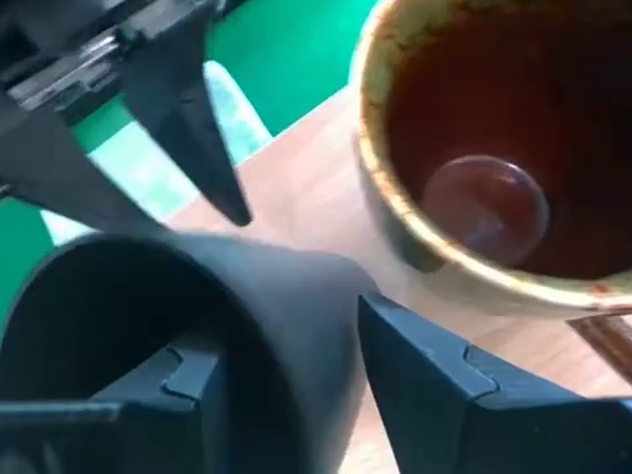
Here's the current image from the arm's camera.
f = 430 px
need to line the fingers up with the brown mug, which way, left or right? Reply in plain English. Measured against the claw, the brown mug lies right.
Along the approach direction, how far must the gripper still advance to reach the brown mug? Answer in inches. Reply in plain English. The brown mug lies ahead of the gripper tips, along the gripper axis, by 2.7 in.
